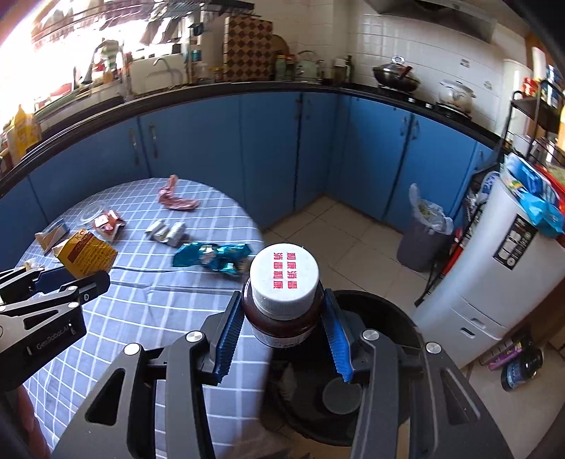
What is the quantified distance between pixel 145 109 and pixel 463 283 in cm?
103.3

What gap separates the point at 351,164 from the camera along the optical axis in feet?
4.07

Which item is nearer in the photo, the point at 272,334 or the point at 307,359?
the point at 272,334

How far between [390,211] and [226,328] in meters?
1.34

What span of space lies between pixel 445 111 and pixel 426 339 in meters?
1.24

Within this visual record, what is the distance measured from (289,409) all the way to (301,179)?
110.1cm

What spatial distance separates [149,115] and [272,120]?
20.43 inches

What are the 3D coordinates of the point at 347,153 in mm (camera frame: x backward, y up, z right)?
(-1221, 535, 399)

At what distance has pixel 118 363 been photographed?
0.05 metres

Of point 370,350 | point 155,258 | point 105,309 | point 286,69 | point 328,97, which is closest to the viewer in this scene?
point 370,350

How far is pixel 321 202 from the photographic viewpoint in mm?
1462

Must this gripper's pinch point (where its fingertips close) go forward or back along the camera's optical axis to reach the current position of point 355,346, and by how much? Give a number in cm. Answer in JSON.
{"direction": "back", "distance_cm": 5.9}

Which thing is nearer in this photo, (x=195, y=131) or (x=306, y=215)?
(x=195, y=131)

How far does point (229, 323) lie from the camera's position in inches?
3.39

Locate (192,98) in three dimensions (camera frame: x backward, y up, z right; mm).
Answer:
(-531, 443, -281)

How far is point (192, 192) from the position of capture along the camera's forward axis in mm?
363

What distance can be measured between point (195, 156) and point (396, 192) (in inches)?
42.02

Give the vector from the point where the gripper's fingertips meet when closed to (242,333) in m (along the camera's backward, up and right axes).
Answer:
(-0.054, -0.050, -0.038)

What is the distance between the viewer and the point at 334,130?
118.9cm

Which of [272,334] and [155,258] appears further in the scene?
[155,258]

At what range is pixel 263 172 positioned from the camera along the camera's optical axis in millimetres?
953

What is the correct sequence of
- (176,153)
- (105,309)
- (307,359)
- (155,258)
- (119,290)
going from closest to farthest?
(105,309) < (119,290) < (155,258) < (307,359) < (176,153)

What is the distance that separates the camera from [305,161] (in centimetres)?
114.1

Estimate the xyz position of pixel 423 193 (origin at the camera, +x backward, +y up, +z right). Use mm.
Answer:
(-1004, 257, 782)

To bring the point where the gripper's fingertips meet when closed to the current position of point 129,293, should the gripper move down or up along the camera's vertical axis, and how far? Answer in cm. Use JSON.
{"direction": "down", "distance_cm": 2.6}

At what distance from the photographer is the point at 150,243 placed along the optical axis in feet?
0.87

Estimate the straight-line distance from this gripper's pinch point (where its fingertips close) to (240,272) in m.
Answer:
0.11
